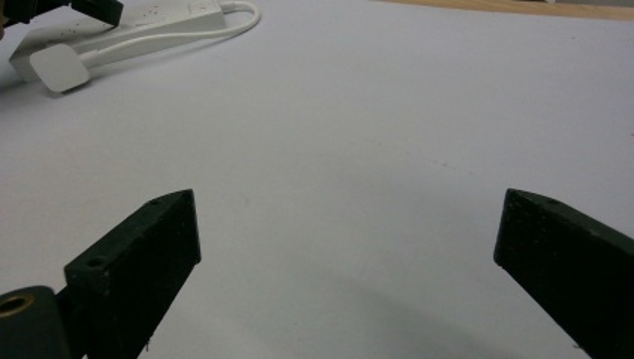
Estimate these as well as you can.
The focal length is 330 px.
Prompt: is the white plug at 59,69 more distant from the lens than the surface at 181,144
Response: Yes

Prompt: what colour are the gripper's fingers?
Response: black

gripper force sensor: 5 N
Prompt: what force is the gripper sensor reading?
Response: 5 N

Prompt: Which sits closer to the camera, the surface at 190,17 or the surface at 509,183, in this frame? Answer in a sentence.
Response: The surface at 509,183 is in front.

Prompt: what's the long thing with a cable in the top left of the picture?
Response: it looks like a power strip.

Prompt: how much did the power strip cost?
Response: i can't tell its price from a photo.

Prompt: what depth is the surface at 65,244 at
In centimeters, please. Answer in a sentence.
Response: It's roughly 18.0 cm from the lens.

